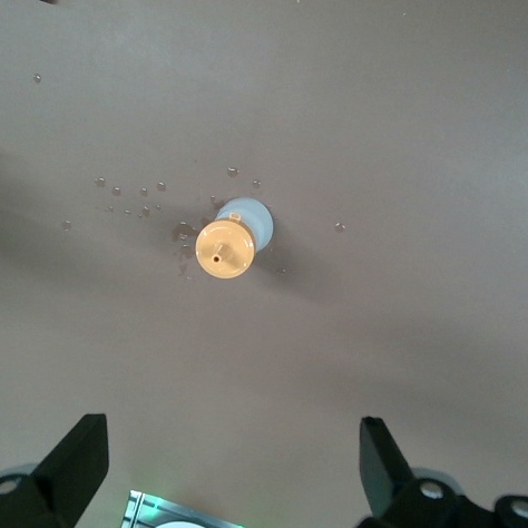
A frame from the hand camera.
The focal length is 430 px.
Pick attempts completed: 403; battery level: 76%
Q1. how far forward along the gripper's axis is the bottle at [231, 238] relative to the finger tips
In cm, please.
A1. Along where the gripper points, the separation between its tips and the bottle at [231, 238] is 22.5 centimeters.

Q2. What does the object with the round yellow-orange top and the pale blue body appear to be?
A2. It appears to be a small bottle with a nozzle-like cap.

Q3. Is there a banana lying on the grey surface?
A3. No, there is no banana on the grey surface.

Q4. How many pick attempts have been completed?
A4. A total of 403 pick attempts have been completed.

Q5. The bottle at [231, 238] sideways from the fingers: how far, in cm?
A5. The left-right offset of the bottle at [231, 238] with respect to the end effector is 1.7 centimeters left.

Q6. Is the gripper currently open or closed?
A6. The gripper is open, with its two black jaws set well apart.

